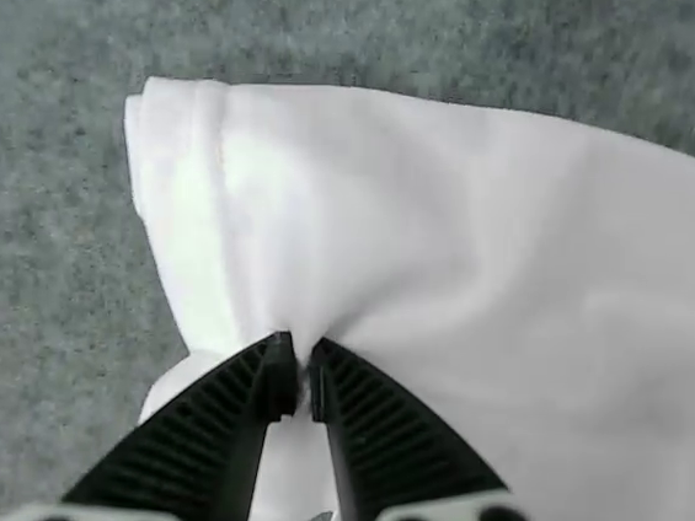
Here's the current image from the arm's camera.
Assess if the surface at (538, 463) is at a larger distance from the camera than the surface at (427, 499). Yes
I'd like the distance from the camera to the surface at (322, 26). 14.8 centimetres
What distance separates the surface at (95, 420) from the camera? 16.3 centimetres
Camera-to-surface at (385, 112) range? 14.3 centimetres
